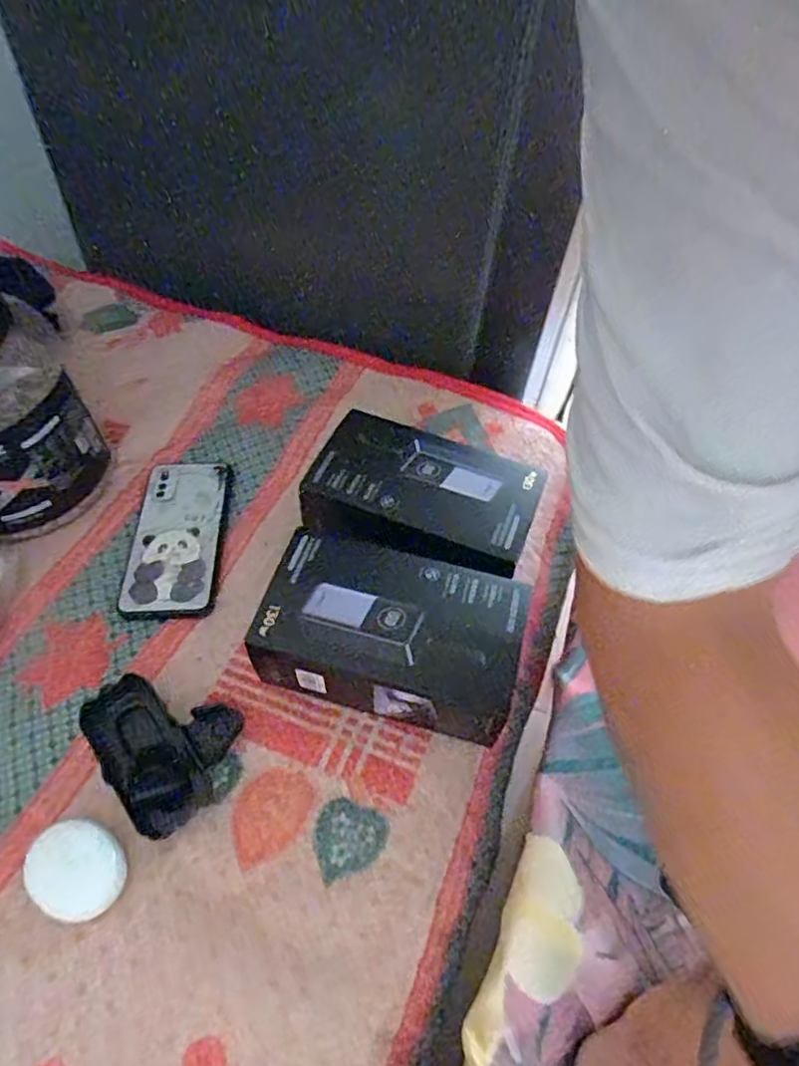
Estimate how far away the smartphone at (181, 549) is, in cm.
53.1
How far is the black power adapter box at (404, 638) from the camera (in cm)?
43.2
